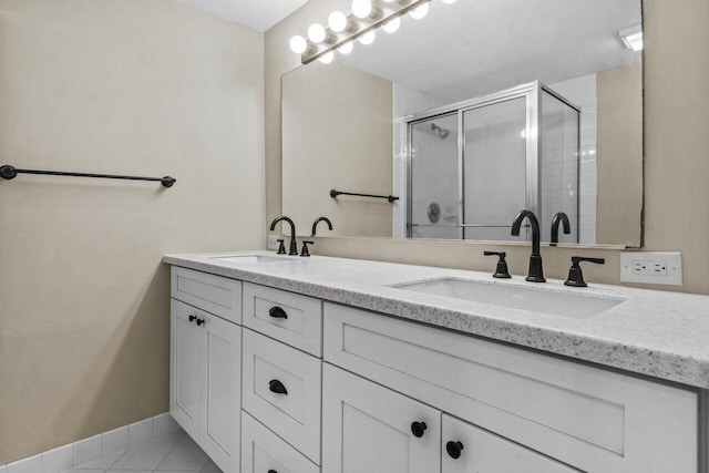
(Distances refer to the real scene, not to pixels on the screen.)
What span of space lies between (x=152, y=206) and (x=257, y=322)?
1.02 metres

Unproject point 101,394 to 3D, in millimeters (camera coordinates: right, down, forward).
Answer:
(-1168, 731, 1854)

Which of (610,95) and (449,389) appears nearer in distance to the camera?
(449,389)

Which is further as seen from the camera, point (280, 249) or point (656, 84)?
point (280, 249)

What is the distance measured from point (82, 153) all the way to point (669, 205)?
2.17 meters

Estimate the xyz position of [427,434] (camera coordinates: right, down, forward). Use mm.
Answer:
(149, 408, 826)

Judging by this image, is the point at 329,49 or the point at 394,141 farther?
the point at 329,49

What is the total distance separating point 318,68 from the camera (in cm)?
212

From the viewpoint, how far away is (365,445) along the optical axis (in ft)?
3.15

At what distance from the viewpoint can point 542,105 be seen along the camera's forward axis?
128 cm

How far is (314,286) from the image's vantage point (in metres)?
1.10

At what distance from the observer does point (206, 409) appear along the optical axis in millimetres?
1665

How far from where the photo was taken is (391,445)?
0.90 m

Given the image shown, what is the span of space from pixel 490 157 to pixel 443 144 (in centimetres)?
21

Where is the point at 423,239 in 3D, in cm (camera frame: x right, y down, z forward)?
(28, 1, 163)

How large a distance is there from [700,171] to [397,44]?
3.97ft

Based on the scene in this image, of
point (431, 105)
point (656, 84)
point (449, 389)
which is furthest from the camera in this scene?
point (431, 105)

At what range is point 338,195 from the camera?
202 centimetres

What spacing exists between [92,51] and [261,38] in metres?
0.95

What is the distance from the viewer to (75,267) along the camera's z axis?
1771mm

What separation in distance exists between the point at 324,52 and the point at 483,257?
135 cm

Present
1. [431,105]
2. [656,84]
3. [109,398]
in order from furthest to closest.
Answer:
[109,398] → [431,105] → [656,84]

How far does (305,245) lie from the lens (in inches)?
80.5
